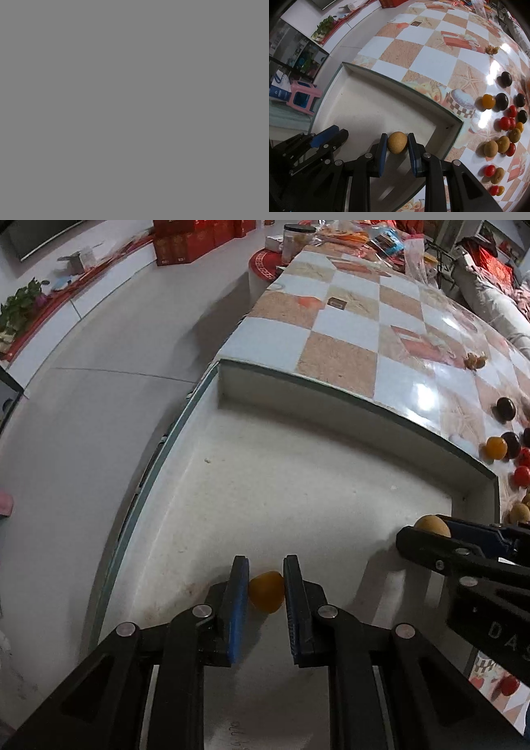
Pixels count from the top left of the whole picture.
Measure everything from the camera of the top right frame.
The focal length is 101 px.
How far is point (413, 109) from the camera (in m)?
0.135
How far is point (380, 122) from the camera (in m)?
0.144
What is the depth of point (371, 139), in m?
0.142
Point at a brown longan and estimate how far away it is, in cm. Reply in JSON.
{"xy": [396, 143], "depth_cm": 10.4}
